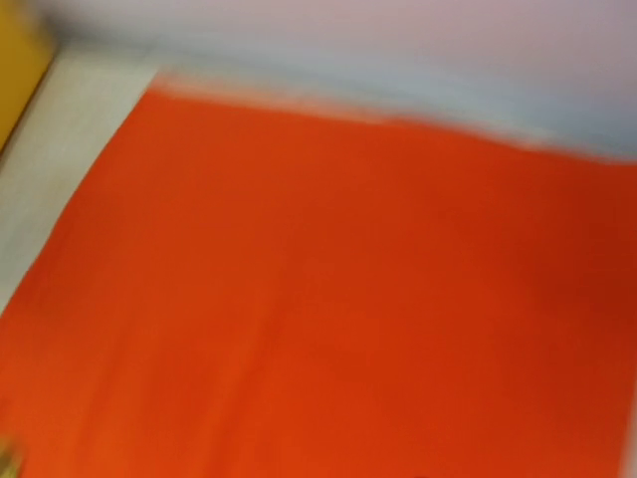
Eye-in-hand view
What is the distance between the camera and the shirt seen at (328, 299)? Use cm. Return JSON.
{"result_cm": 31.0}
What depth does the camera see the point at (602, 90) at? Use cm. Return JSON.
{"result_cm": 27.9}
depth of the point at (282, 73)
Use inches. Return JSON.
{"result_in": 16.8}
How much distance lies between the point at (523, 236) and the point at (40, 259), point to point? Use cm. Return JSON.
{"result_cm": 37.6}
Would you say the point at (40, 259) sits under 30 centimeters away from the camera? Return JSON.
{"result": false}
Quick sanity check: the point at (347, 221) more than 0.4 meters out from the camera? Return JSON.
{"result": false}
